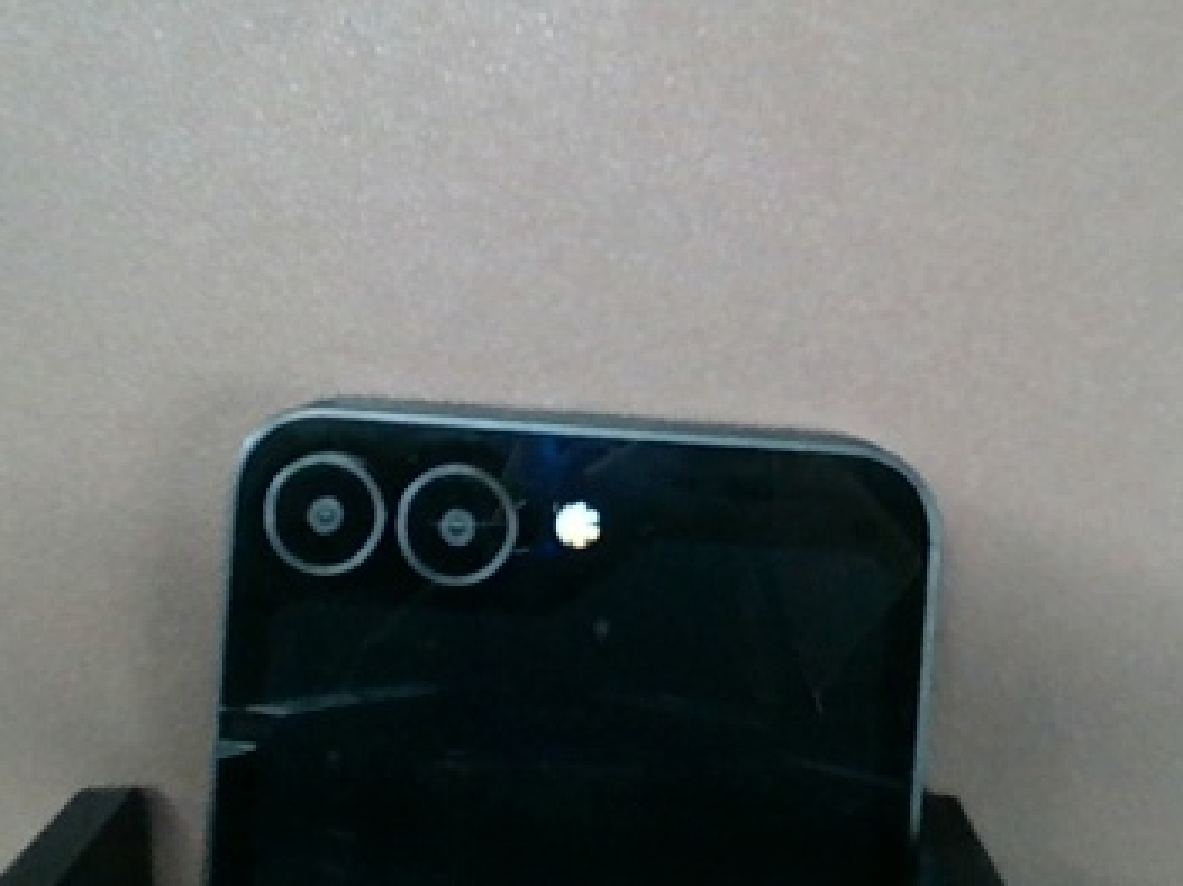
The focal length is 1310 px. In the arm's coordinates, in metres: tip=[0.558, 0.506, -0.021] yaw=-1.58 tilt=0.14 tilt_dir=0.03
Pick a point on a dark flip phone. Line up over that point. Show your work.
Dark flip phone: at (574, 789)
Spot straight below the gripper: (532, 826)
Error right in the picture ≈ 0.007 m
Error up in the picture ≈ 0.013 m
Picture right, in the arm's axes = (cos(yaw), sin(yaw)) = (cos(-1.58), sin(-1.58)) = (-0.009, -1.000)
Picture up, in the arm's axes = (-sin(yaw), cos(yaw)) = (1.000, -0.009)
Move = error right × picture right + error up × picture up = 0.007 × (-0.009, -1.000) + 0.013 × (1.000, -0.009) = (0.013, -0.007) m
New position = tip + move = (0.558, 0.506) + (0.013, -0.007) = (0.571, 0.499) m
Length of the move = √(0.013² + (-0.007)²) = 0.015 m
Lined up to begin with (within 0.02 m)? 0.015 < 0.02, so yes
